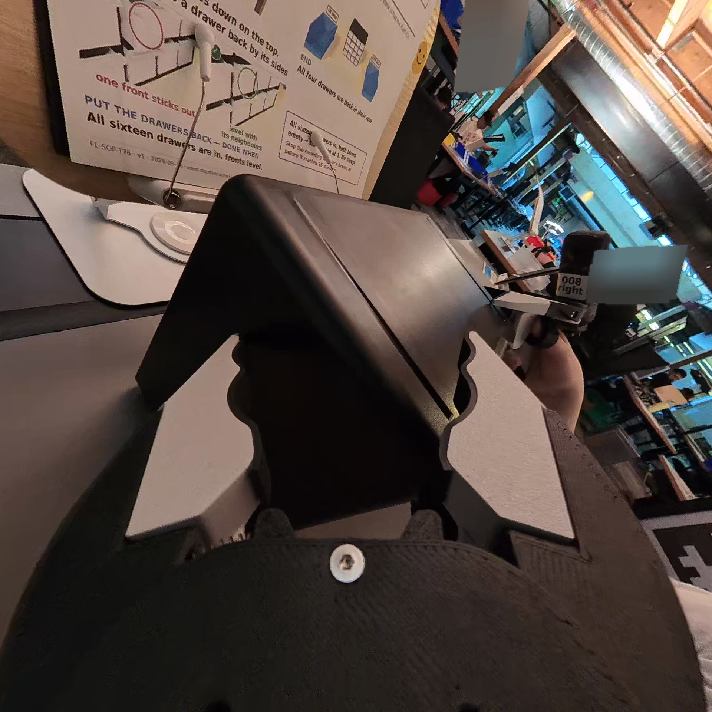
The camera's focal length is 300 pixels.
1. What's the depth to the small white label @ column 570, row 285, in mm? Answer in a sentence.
The z-distance from the camera to the small white label @ column 570, row 285 is 375 mm.
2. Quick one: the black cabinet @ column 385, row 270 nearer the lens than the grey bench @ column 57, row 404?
yes
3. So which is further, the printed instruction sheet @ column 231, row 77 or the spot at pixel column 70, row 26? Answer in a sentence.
Of the printed instruction sheet @ column 231, row 77 and the spot at pixel column 70, row 26, the camera is farther from the printed instruction sheet @ column 231, row 77.
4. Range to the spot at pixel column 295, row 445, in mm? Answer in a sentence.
The distance between the lens and the spot at pixel column 295, row 445 is 160 mm.
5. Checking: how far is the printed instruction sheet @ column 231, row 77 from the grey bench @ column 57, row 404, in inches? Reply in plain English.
Straight-line distance, the printed instruction sheet @ column 231, row 77 to the grey bench @ column 57, row 404: 10.0 in.
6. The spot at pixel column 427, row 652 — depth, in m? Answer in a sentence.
The depth of the spot at pixel column 427, row 652 is 0.041 m.
